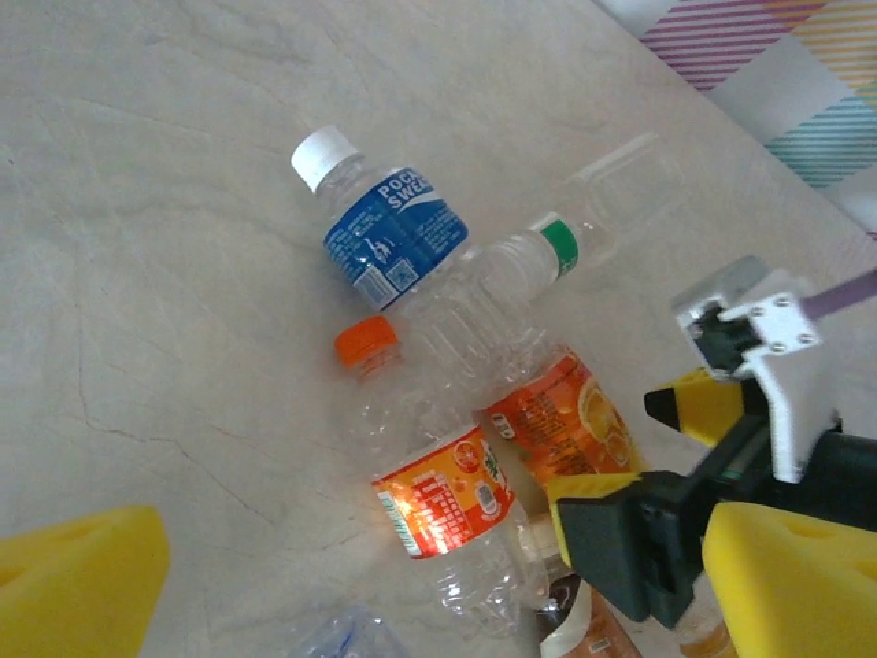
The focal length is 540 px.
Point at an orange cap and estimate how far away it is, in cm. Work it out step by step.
Location: (373, 335)
Opposite edges: (337, 354), (391, 327)
Size in the image = √((391 - 337)² + (354 - 327)²) = 60 px
Physical size ≈ 3.0 cm
Distance from the camera = focal length × physical size / size in the image = 540 × 3.0 / 60 = 27.0 cm
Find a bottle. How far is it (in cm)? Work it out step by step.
Location: (440, 483)
Opposite edges: (357, 325), (515, 626)
Size in the image = √((515 - 357)² + (626 - 325)²) = 340 px
Physical size ≈ 15.3 cm
Distance from the camera = focal length × physical size / size in the image = 540 × 15.3 / 340 = 24.3 cm
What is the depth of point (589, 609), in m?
0.27
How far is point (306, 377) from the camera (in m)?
0.28
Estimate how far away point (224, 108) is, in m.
0.29
